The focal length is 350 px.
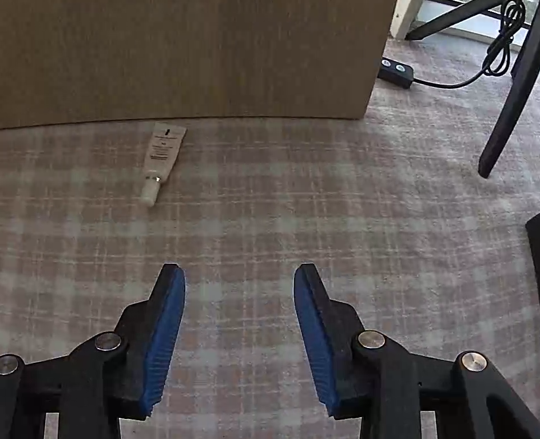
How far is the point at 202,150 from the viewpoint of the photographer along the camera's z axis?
0.793 ft

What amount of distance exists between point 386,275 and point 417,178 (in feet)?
0.27

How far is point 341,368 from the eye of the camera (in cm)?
7.7

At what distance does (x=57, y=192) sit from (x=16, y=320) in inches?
3.81

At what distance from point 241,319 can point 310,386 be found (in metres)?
0.06

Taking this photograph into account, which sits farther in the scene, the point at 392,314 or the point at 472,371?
the point at 392,314

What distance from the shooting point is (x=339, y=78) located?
0.756 ft

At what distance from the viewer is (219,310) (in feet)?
0.67

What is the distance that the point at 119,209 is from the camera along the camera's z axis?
0.716 ft

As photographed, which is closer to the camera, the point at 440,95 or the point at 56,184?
the point at 56,184

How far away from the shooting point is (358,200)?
240 mm

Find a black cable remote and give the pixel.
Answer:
[396, 75]

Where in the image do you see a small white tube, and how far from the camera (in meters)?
[163,159], 0.227 meters

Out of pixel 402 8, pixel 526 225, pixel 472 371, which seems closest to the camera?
pixel 472 371

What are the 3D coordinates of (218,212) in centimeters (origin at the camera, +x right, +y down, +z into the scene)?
(-3.3, -0.4, 22.6)

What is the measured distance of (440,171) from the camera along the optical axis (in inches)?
10.13

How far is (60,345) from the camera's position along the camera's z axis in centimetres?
18.1

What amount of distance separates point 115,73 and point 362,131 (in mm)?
189

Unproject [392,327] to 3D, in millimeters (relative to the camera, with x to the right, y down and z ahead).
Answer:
(79, 70, 210)

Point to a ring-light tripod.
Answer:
(517, 85)
